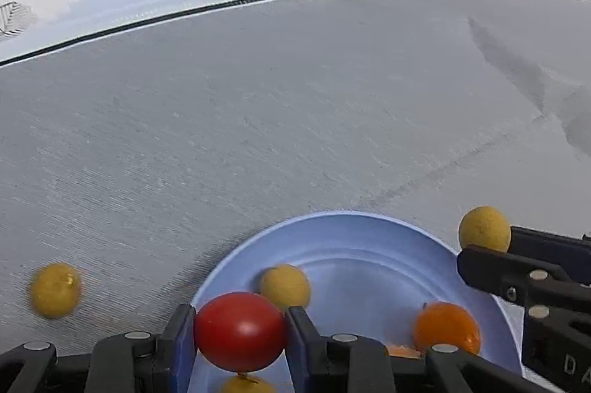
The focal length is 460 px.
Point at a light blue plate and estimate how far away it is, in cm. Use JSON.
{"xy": [374, 270], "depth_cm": 26.4}
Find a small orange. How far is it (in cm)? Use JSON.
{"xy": [443, 323], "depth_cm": 23.2}
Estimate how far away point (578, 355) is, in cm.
9.9
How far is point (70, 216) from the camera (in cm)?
25.7
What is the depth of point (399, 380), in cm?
9.5
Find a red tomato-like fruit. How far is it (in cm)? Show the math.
Position in the image: (240, 332)
Opposite edges: (240, 291), (240, 372)
Apparent size = 372 - 291 = 81 px
Physical size ~ 2.6 cm
Distance = focal length * physical size / apparent size = 460 * 2.6 / 81 = 14.8 cm
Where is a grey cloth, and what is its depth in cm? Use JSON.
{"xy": [129, 156], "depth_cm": 28.3}
